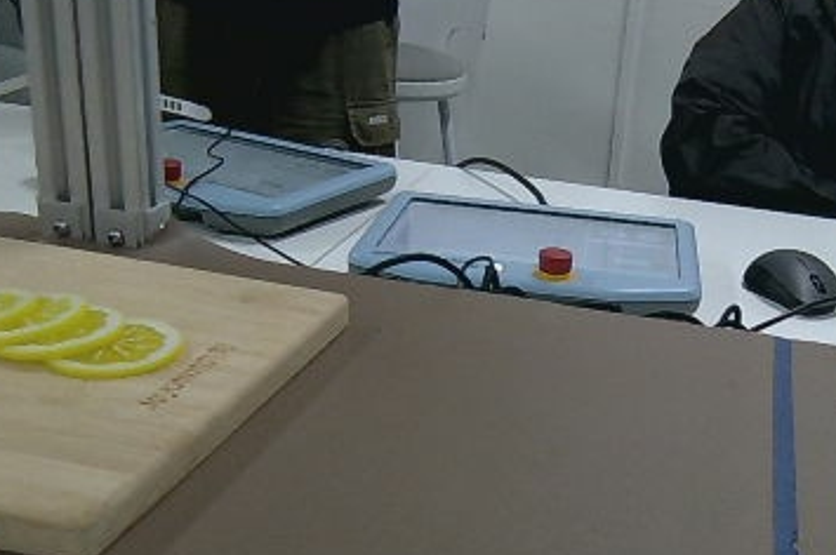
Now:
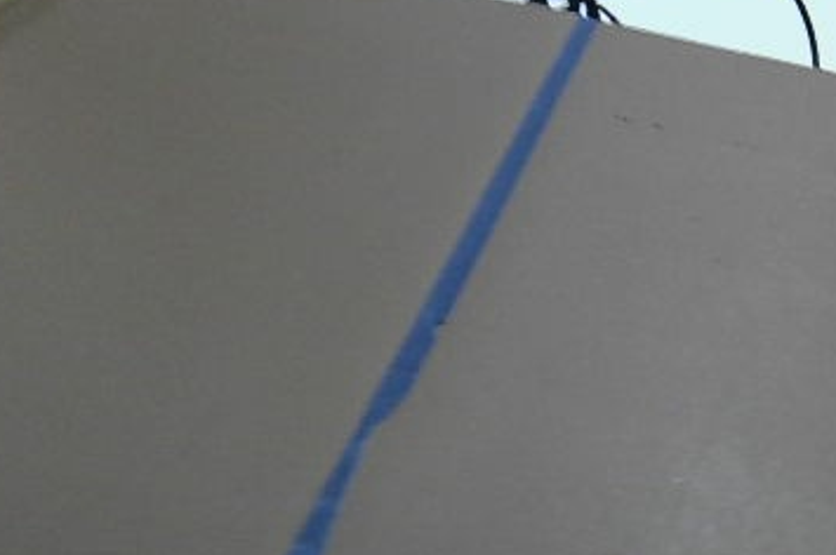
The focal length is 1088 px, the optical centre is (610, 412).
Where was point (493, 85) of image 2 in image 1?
[739, 381]
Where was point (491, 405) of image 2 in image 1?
out of view
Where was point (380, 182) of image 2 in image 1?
[692, 446]
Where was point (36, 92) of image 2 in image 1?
[395, 395]
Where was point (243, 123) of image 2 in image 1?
[565, 411]
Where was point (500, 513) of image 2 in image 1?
out of view
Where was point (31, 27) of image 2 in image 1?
[366, 353]
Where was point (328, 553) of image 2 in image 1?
out of view
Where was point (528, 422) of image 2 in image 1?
out of view
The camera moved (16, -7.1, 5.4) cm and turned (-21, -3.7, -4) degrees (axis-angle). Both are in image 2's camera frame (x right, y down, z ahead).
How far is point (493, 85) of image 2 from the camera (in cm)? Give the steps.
In image 1: (739, 381)
Lens distortion: small
With the camera's turn undone = (739, 381) rotated by (21, 3.7, 4) degrees = (842, -31)
Shift in x = 842 - 493 = 349 px
Pixels from centre = 842 - 610 = 232 px
Depth = (focal length * move right - pixels from centre * move ahead) / shift = (1088 * 16 - 232 * 5.4) / 349 = (17408 - 1252.8) / 349 = 16155.2 / 349 = 46.3 cm
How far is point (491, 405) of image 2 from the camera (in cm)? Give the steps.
In image 1: out of view, so can't triangulate
Estimated depth ≈ 34.2 cm
